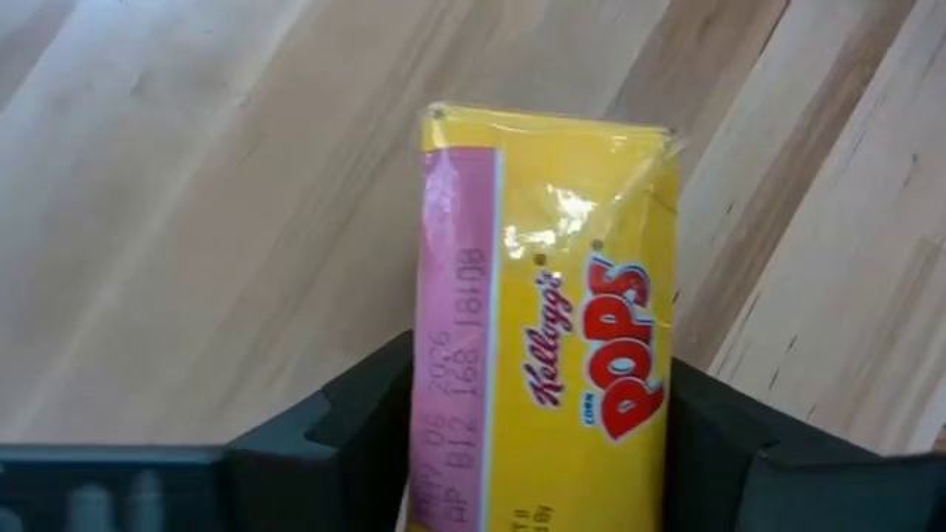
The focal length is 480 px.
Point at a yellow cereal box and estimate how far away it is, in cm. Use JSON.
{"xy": [547, 278], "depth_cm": 6.8}
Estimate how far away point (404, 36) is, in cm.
20.5
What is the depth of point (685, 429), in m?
0.07
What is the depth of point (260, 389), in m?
0.20
